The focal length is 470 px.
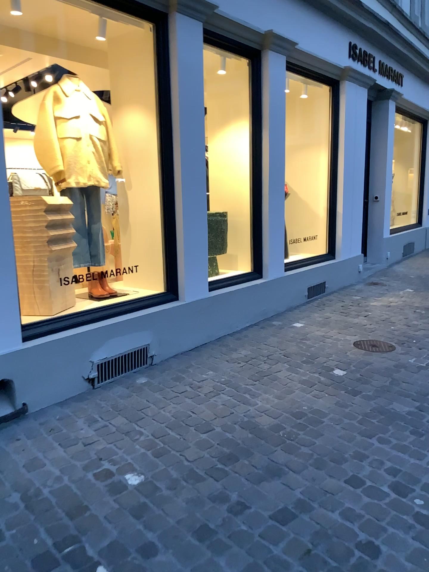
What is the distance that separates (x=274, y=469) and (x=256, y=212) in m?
2.99

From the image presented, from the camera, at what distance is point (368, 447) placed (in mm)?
2430

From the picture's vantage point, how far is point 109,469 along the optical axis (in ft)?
7.36

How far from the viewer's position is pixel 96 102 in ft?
12.3

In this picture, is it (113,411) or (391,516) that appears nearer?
(391,516)

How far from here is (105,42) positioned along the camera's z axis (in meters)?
3.87

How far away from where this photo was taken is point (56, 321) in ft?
10.0

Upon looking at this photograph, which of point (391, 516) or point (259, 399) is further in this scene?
point (259, 399)

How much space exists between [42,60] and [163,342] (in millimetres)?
2117

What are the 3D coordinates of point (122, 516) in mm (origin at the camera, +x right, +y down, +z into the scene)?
(-368, 960, 1927)

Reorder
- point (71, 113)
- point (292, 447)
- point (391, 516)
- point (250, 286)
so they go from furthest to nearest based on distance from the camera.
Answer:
point (250, 286), point (71, 113), point (292, 447), point (391, 516)

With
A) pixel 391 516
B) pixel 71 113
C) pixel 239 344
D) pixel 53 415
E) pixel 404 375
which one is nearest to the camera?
pixel 391 516

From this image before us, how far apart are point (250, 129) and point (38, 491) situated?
3.71 metres

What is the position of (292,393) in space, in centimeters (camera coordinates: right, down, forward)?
(51, 74, 308)

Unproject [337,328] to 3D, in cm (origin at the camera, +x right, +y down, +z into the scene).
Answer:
(115, 45, 441)

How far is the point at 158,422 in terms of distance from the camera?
270 cm

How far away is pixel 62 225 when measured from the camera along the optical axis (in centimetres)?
330

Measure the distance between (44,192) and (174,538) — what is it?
217cm

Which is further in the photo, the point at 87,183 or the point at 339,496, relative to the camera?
the point at 87,183

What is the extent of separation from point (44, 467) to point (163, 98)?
275 cm

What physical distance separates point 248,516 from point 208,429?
2.41 feet

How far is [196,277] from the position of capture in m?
3.95

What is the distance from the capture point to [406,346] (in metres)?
3.89
